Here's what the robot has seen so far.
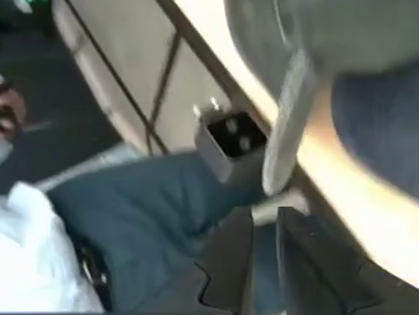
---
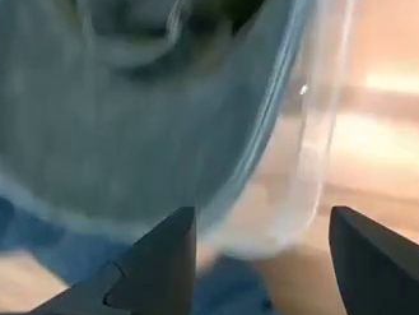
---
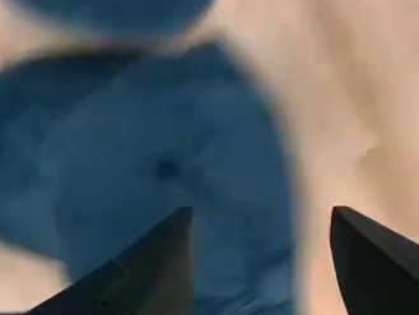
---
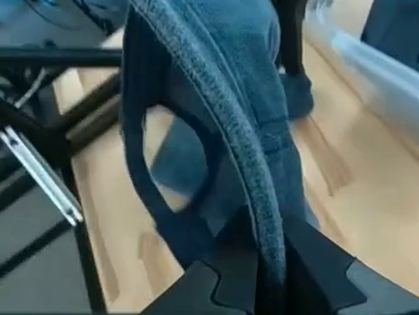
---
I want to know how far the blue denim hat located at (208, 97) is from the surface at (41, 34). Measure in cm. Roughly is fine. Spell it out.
two hundred seventy-one centimetres

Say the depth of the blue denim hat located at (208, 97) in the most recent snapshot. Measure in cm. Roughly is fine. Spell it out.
eight centimetres

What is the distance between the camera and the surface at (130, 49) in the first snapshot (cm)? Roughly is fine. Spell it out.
two hundred thirty-one centimetres

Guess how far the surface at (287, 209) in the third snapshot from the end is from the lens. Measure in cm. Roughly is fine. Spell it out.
thirty-two centimetres

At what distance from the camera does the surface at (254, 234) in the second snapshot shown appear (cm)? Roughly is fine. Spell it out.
thirty-three centimetres

